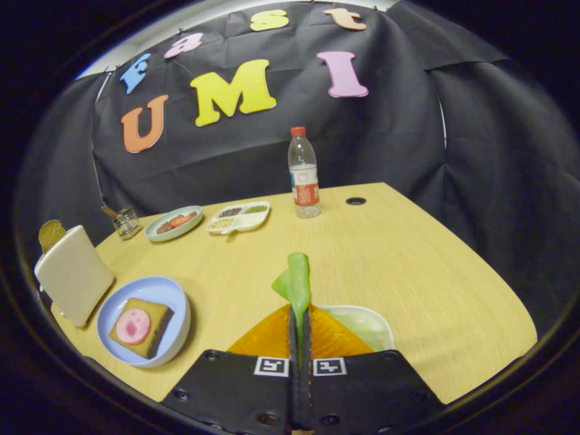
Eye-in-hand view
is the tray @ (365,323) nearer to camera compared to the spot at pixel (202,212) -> yes
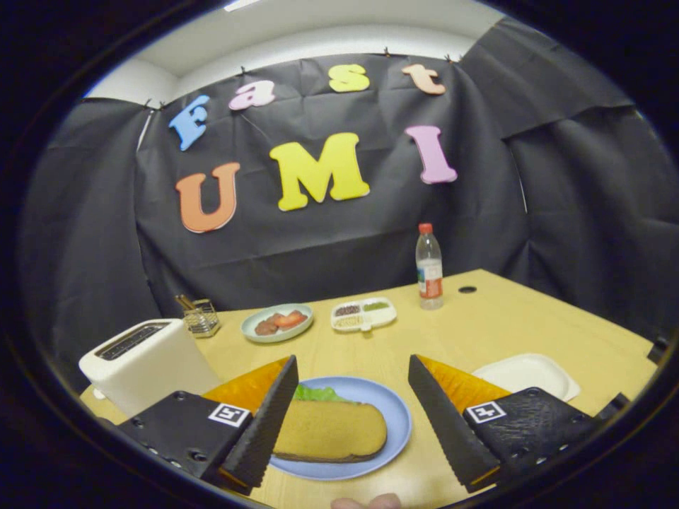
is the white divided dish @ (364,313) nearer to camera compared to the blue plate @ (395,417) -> no
